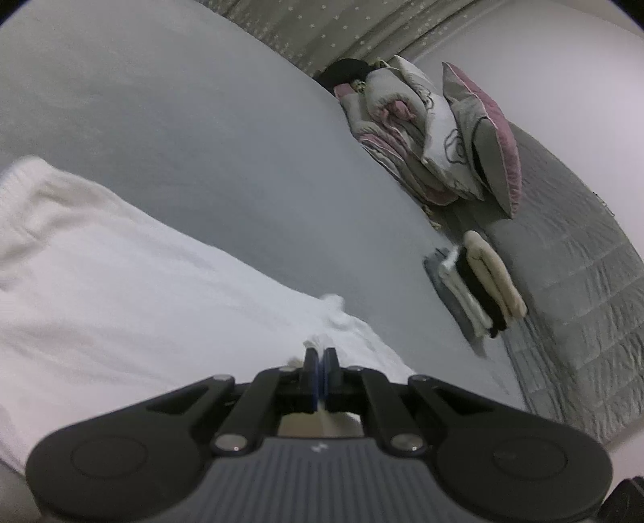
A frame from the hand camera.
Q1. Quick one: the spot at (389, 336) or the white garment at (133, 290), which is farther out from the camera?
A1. spot at (389, 336)

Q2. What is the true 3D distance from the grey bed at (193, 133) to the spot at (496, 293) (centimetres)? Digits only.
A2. 58.4

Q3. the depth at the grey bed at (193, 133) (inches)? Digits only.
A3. 9.5

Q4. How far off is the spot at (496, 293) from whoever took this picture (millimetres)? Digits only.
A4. 535

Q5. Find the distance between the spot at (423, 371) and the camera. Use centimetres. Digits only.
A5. 32.1

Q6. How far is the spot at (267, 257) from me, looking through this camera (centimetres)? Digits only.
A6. 22.7

